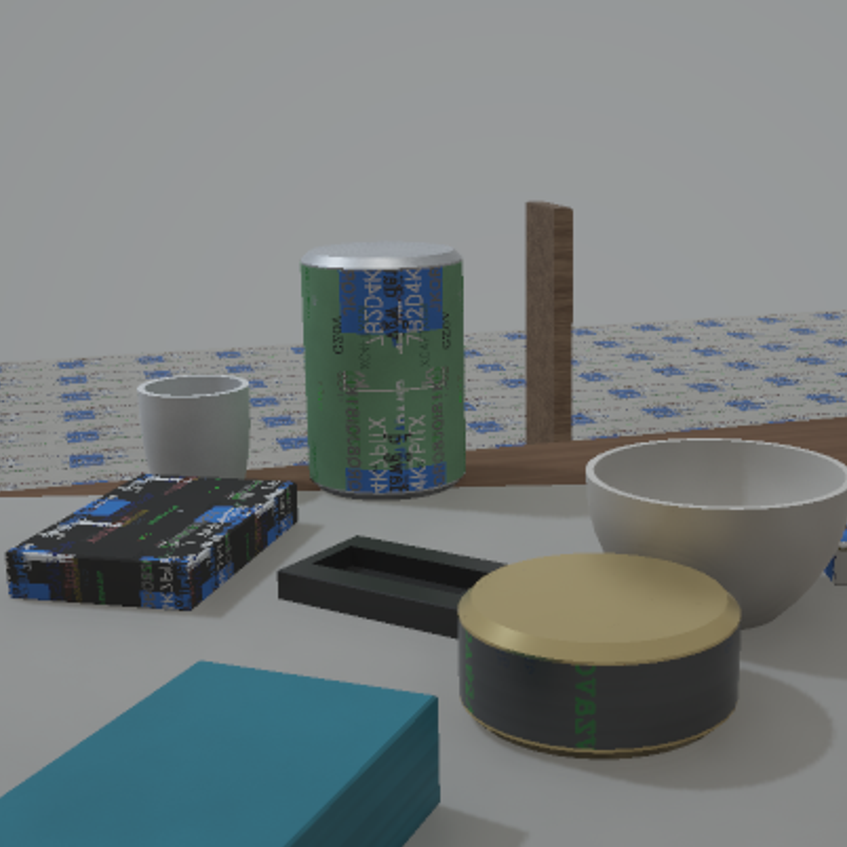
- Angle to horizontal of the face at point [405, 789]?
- 90 deg.
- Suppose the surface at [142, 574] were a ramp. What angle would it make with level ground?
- 89 deg.
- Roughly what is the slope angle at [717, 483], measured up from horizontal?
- 77 deg.
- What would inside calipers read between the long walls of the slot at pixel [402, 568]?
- 2.4 cm.
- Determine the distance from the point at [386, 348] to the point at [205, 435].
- 9.1 cm.
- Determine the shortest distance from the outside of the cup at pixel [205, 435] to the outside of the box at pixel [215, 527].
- 1.8 cm.
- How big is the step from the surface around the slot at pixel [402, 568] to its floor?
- 0.8 cm.
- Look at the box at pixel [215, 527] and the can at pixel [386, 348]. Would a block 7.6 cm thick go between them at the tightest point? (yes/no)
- No.
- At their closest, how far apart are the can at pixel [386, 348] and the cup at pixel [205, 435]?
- 2.6 cm.
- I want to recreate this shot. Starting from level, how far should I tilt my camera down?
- 13 deg.
